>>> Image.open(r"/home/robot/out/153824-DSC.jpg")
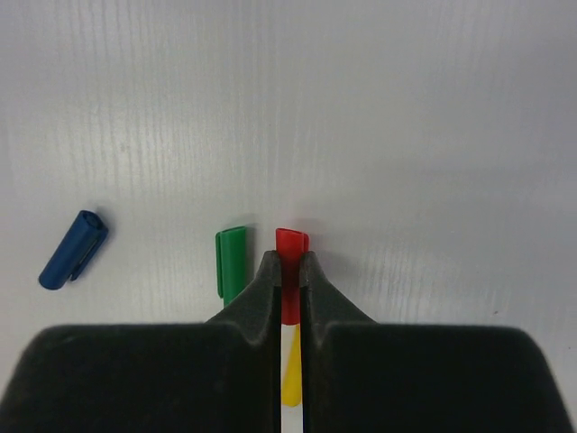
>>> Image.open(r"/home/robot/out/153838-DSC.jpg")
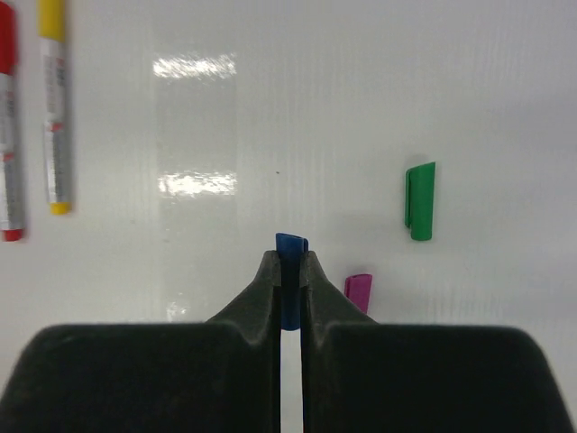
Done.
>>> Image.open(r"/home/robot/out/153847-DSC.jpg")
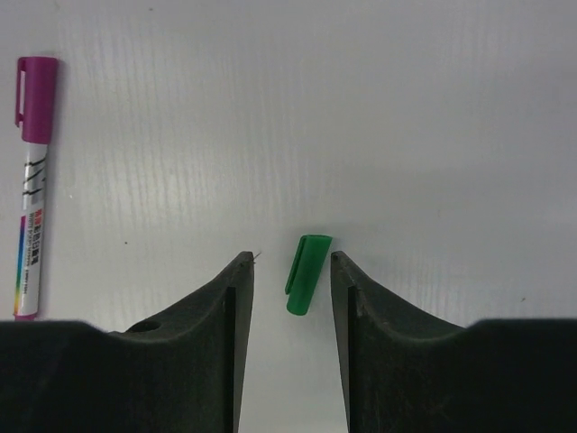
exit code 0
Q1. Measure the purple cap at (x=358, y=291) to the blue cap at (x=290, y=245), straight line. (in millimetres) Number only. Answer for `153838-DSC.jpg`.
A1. 70

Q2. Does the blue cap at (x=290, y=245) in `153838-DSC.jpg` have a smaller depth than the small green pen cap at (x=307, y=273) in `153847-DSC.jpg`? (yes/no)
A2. Yes.

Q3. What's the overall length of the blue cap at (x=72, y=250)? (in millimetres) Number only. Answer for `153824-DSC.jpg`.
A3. 42

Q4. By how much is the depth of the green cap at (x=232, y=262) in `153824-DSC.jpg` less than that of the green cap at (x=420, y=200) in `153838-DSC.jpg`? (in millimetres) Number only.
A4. 28

